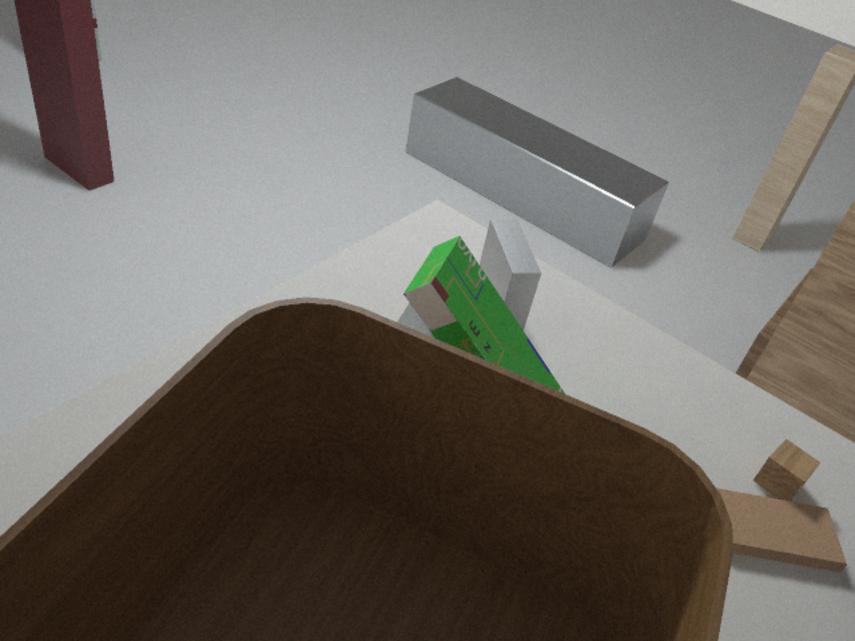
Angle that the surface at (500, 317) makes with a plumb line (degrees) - 45°
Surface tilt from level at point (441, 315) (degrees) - 90°
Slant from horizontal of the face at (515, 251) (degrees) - 0°
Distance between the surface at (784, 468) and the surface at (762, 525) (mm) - 57 millimeters
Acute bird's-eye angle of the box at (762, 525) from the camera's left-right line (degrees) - 6°
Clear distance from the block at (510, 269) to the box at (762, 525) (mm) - 231 millimeters
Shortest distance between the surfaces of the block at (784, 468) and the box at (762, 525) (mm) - 5 millimeters
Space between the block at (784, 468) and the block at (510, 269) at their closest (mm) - 249 millimeters
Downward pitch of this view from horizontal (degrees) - 41°
